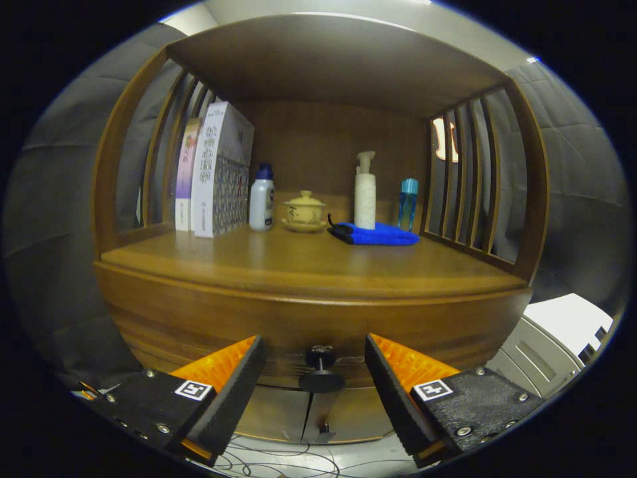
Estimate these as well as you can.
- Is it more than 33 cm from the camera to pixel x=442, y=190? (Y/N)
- Y
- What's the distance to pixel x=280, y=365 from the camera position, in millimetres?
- 166 mm
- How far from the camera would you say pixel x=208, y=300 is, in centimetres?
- 15.7 cm
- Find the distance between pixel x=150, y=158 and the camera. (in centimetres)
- 22.8 cm
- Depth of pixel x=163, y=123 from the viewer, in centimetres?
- 22.5 cm
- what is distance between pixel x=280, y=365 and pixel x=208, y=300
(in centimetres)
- 9.5 cm
